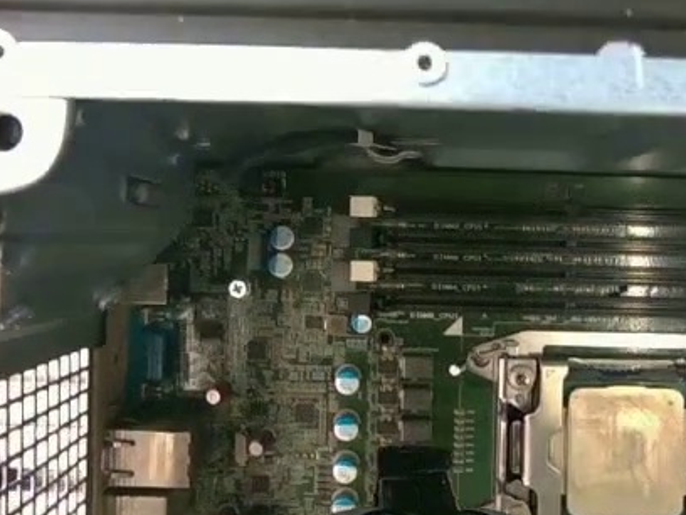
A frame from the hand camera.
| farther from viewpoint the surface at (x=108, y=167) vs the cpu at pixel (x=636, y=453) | the cpu at pixel (x=636, y=453) |
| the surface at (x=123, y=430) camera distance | 20.1 cm |
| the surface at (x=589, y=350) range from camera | 22.2 cm |
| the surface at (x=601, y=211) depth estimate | 22.1 cm |
